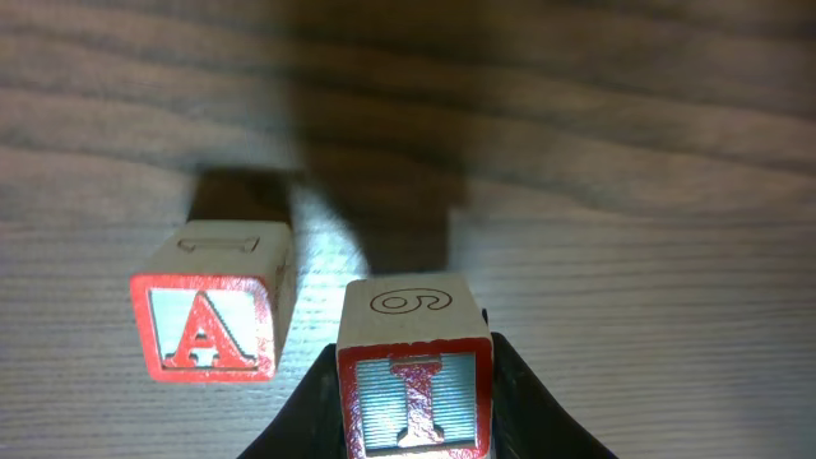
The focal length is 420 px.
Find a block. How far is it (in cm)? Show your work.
Position in the image: (415, 342)
Opposite edges: (338, 366), (491, 366)
Size in pixels = 491 - 338 = 153 px
True size ≈ 3.0 cm
Depth = focal length * true size / size in pixels = 420 * 3.0 / 153 = 8.2 cm
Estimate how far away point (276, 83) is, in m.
0.104
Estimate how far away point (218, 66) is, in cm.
10.1
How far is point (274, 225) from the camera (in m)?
0.115
